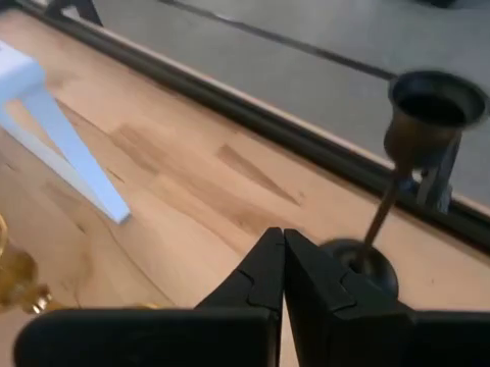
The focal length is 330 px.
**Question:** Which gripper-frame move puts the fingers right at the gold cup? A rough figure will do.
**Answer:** 88 millimetres left, 4 millimetres down and 9 millimetres back

